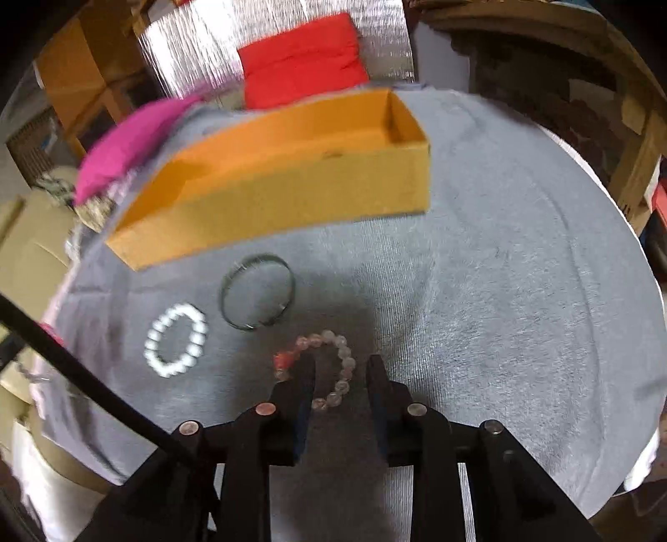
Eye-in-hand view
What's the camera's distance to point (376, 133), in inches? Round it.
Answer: 12
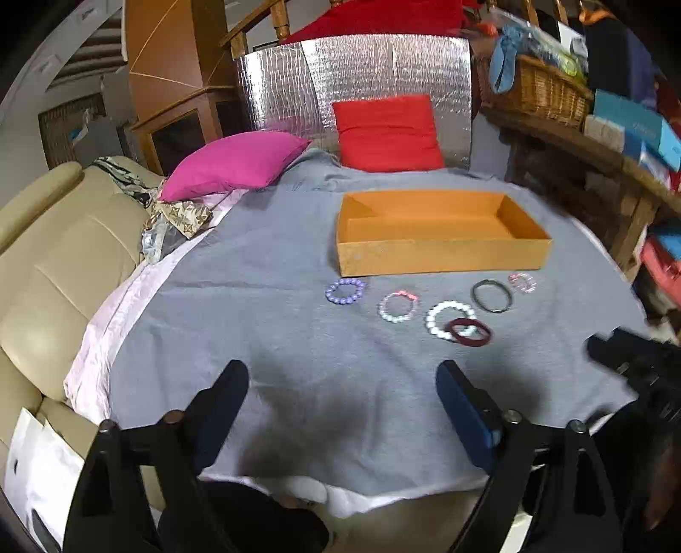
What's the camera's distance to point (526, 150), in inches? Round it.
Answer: 34
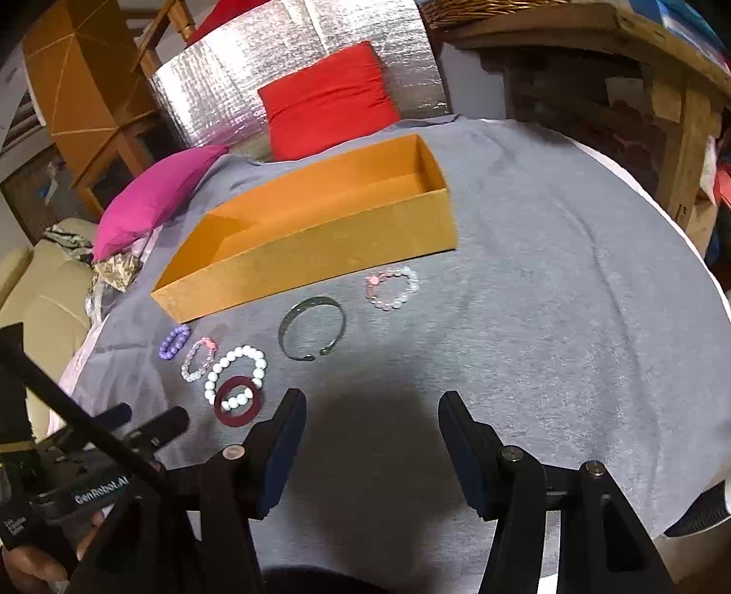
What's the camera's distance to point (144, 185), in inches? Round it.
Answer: 23
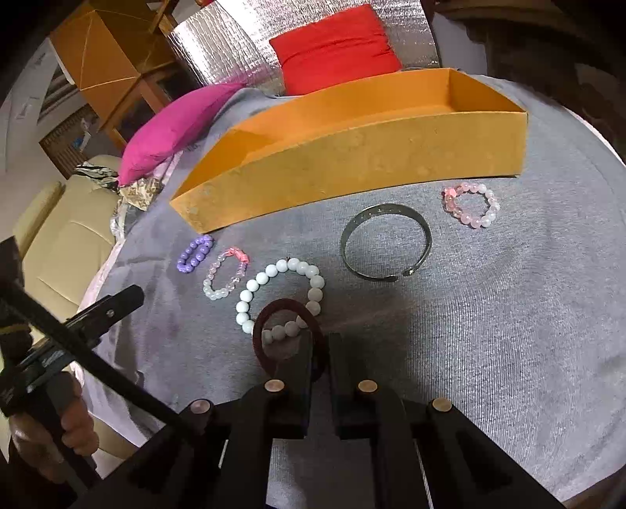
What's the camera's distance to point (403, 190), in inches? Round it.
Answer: 7
